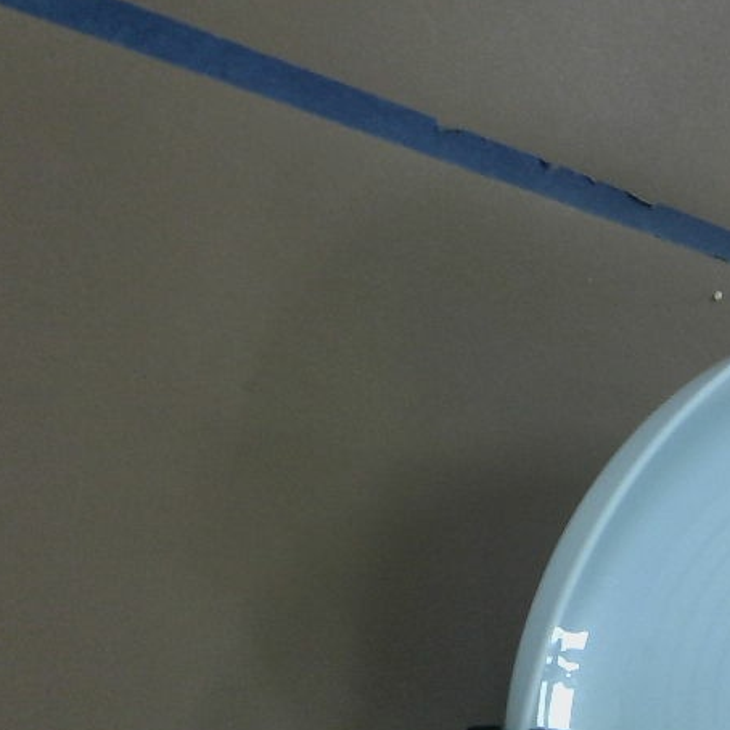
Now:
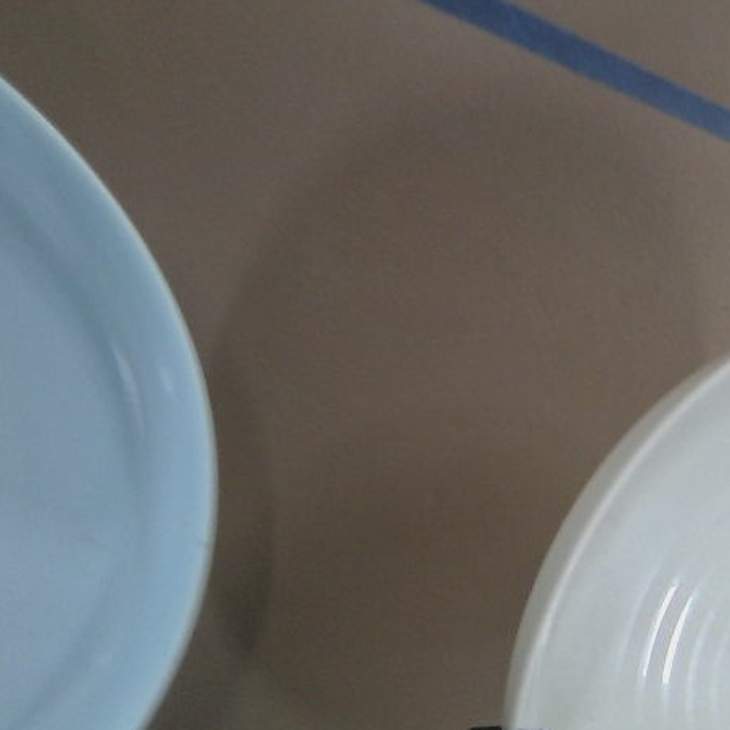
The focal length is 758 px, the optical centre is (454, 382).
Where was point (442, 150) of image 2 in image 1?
out of view
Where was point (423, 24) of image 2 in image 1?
out of view
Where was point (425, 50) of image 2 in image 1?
out of view
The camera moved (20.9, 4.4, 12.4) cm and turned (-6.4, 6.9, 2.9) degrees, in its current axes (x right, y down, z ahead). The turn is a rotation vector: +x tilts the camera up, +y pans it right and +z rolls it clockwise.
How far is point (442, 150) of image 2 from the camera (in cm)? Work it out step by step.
In image 1: out of view, so can't triangulate
Depth ≈ 21.1 cm
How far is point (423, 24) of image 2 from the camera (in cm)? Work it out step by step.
In image 1: out of view, so can't triangulate
Depth ≈ 20.4 cm
